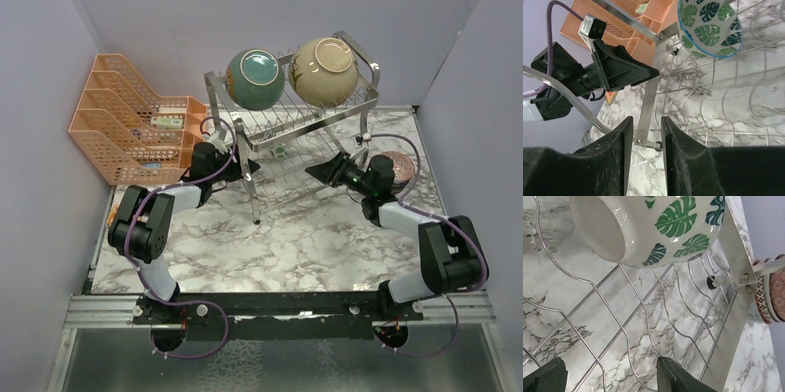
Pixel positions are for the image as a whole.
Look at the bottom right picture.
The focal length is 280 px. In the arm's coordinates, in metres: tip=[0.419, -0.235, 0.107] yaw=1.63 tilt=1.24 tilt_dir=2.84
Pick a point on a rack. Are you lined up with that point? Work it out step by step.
Rack: at (740, 297)
Where the gripper would land if it went straight down: (527, 371)
Gap right in the picture ≈ 0.295 m
Gap up in the picture ≈ 0.118 m
Picture right, in the arm's axes = (cos(yaw), sin(yaw)) = (cos(1.63), sin(1.63)) = (-0.059, 0.998)
Picture up, in the arm's axes = (-sin(yaw), cos(yaw)) = (-0.998, -0.059)
Move = gap right × picture right + gap up × picture up = 0.295 × (-0.059, 0.998) + 0.118 × (-0.998, -0.059) = (-0.135, 0.287) m
New position = tip + move = (0.419, -0.235) + (-0.135, 0.287) = (0.284, 0.052) m
Length of the move = √((-0.135)² + 0.287²) = 0.317 m
Lined up (within 0.02 m)? 0.317 ≥ 0.02, so no
